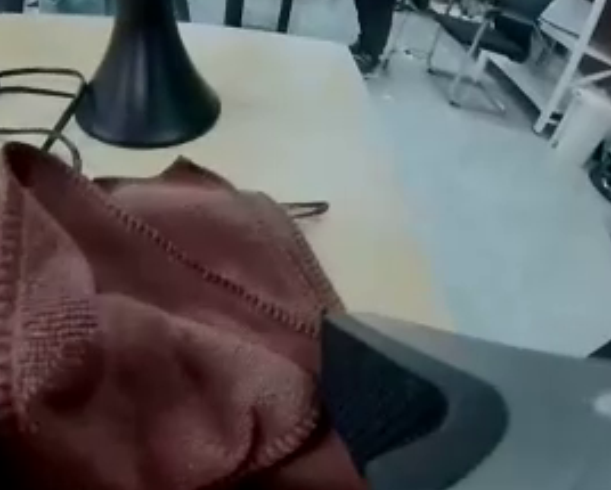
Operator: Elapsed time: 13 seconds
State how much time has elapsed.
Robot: 13 seconds
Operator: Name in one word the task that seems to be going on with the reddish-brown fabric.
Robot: Grasping
Operator: Let me know whether point <167, 99> is farther from the camera than 7 cm.
Robot: yes
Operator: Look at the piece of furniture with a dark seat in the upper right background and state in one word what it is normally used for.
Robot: Sitting
Operator: Is the camera more than 8 cm away from the spot at <147, 60>?
Robot: yes
Operator: Given point <233, 240> and point <256, 1>, return the one closer to the camera.
Robot: point <233, 240>
Operator: What's the spatial distance between the spot at <147, 60> and point <160, 26>?
Robot: 2.0 cm
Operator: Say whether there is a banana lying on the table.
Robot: No, there isn't.
